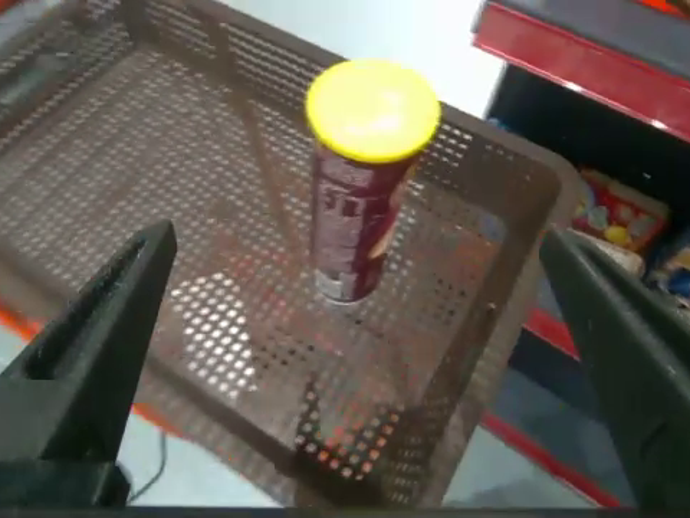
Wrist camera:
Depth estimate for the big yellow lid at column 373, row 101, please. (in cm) 26.5 centimeters
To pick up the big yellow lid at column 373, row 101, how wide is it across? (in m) 0.075 meters
